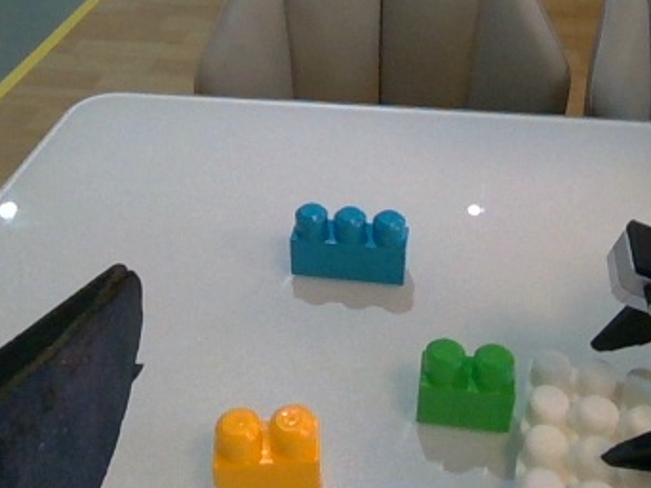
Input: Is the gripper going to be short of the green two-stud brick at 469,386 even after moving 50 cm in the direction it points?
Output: no
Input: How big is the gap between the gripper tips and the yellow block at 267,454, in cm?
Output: Something like 38.0 cm.
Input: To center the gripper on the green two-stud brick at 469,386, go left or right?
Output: Right for the green two-stud brick at 469,386.
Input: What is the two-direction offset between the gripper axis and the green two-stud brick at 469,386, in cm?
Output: It's 4.9 cm right and 31.2 cm down in the gripper's frame.
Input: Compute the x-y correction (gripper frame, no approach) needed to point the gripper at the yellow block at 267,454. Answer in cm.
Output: The sideways and vertical offset from the gripper's axis to the yellow block at 267,454 is 7.3 cm left and 30.8 cm down.
